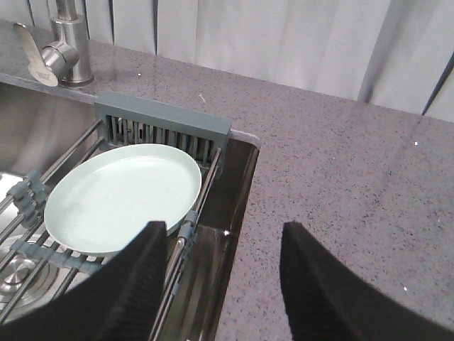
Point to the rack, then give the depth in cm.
column 163, row 116, 49.0 cm
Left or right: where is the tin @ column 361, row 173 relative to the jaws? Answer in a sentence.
I don't see the tin anywhere in the frame.
